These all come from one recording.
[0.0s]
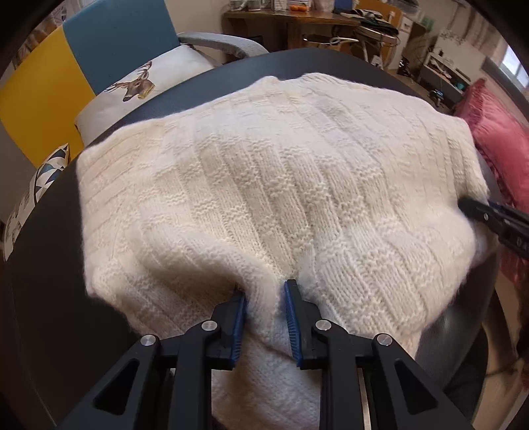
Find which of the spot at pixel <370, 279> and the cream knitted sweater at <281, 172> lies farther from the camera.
The cream knitted sweater at <281, 172>
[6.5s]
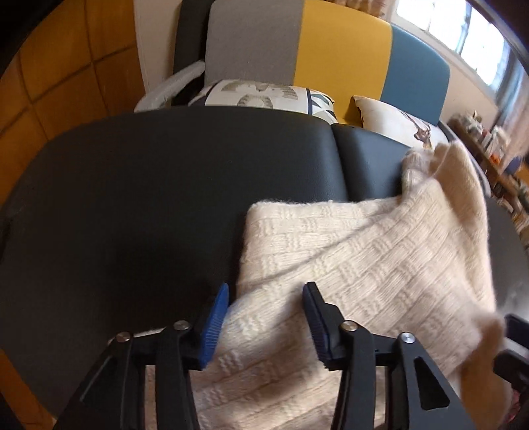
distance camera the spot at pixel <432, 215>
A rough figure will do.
14 cm
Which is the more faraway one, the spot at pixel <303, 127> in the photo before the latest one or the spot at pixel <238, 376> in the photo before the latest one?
The spot at pixel <303, 127> in the photo before the latest one
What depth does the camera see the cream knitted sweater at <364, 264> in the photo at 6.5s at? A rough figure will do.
14 cm
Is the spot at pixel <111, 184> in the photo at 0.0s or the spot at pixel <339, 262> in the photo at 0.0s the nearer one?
The spot at pixel <339, 262> in the photo at 0.0s
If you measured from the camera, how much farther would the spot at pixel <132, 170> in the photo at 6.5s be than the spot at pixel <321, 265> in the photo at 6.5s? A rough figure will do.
9 cm
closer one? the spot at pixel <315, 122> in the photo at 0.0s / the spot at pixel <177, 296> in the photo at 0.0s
The spot at pixel <177, 296> in the photo at 0.0s
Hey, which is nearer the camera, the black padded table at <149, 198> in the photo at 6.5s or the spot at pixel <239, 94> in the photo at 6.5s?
The black padded table at <149, 198> in the photo at 6.5s
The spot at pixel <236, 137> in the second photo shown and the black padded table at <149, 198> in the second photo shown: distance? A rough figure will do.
15 cm
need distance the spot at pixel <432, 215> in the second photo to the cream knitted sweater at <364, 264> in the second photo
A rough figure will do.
9 cm
